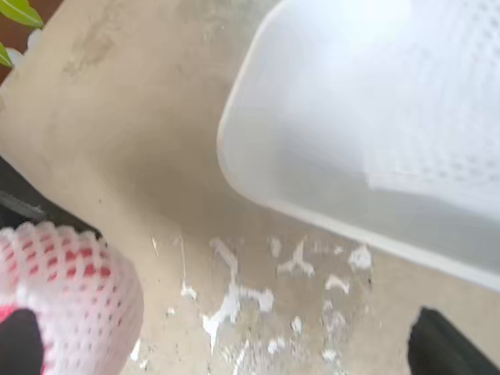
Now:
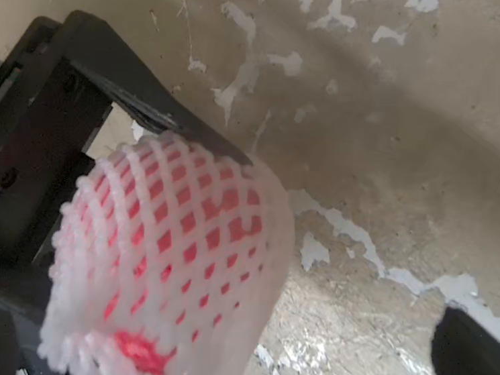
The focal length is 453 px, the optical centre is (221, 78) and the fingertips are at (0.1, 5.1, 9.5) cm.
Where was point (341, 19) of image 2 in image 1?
[303, 266]
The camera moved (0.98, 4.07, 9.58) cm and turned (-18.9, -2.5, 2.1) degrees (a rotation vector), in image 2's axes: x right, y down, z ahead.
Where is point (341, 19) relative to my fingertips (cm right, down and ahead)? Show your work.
Match in image 1: (303, 266)
Lens distortion: small, but non-square pixels can throw off triangulation
Estimated depth ≈ 24.2 cm
Right of the camera ≈ 6.5 cm
Down from the camera ≈ -2.9 cm
Offset = (right, down, depth) - fingertips = (6.5, -2.9, 24.2) - (0.1, 5.1, 9.5) = (6.4, -8.0, 14.7) cm
Is that point where the fingertips would close? no
